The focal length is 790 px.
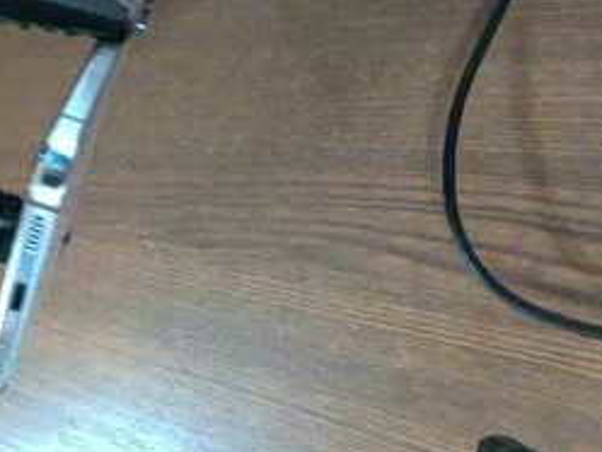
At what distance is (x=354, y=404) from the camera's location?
13.38 inches

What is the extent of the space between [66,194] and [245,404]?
0.231 metres

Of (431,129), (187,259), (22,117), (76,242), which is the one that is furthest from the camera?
(22,117)

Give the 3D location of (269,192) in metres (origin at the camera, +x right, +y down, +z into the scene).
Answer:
(-0.016, -0.016, 0.369)

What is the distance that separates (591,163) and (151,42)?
0.225 metres

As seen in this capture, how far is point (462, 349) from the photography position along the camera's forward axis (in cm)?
32.0

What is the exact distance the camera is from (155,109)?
0.409 metres

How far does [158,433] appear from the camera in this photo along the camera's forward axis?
39.0 cm

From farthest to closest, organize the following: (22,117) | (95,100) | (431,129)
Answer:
(22,117)
(431,129)
(95,100)

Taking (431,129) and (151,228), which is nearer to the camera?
(431,129)

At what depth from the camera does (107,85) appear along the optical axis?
0.180 meters

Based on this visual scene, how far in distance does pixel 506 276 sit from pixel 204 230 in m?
0.142

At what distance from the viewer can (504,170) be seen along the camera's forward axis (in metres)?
0.317

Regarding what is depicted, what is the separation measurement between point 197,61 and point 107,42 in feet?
0.666

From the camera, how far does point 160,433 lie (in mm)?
389

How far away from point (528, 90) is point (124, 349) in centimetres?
22.9

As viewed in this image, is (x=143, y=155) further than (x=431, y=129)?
Yes

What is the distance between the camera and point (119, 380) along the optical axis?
0.407 m

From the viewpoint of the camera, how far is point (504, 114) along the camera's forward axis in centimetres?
31.9

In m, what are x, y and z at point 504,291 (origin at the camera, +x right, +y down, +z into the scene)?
(0.067, 0.022, 0.291)

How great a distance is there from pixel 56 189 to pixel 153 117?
267 mm

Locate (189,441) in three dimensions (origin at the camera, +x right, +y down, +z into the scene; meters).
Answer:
(-0.054, 0.103, 0.381)

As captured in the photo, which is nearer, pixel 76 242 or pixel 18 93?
pixel 76 242
